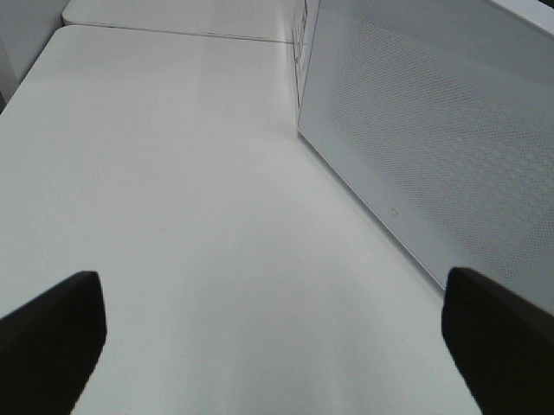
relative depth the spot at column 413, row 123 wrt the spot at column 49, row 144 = -5.3 inches
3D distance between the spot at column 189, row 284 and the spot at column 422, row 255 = 9.1 inches
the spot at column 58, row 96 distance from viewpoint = 22.8 inches
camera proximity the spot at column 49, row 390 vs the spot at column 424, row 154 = The spot at column 49, row 390
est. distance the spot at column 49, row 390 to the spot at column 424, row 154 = 13.6 inches
